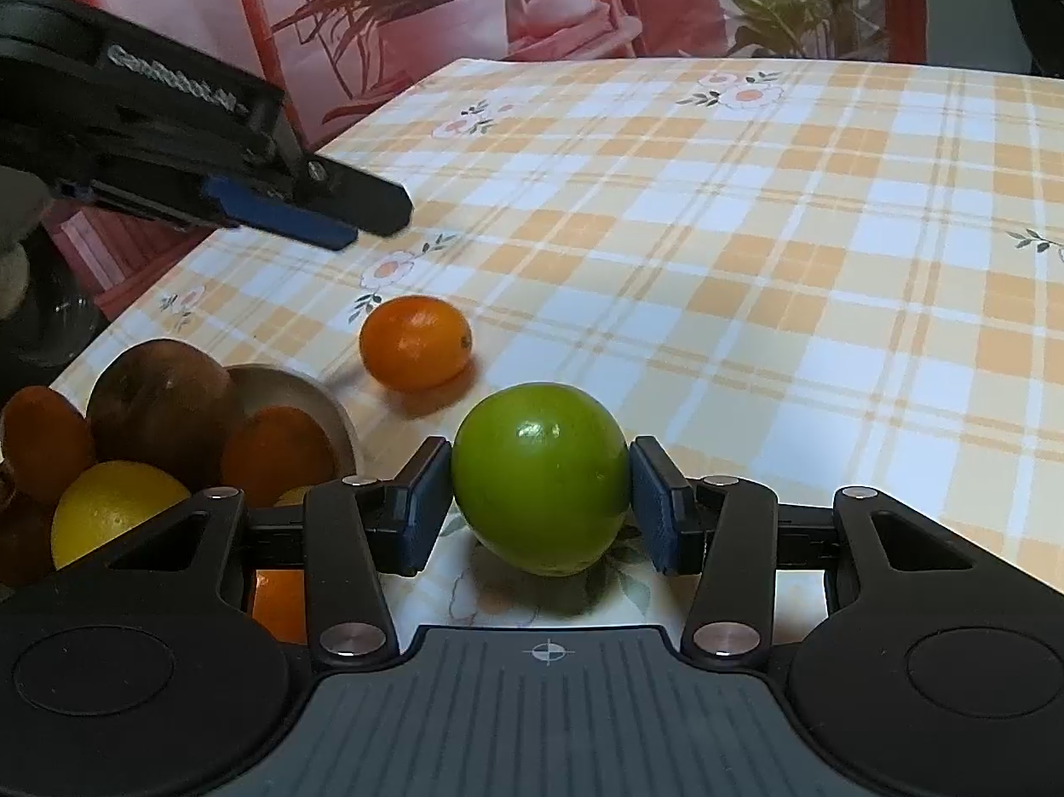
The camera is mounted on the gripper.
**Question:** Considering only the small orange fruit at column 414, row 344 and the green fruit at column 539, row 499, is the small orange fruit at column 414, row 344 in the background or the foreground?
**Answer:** the background

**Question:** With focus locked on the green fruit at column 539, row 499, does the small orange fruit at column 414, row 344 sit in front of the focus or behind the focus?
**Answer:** behind the focus

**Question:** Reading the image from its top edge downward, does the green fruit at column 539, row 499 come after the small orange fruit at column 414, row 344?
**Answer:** yes

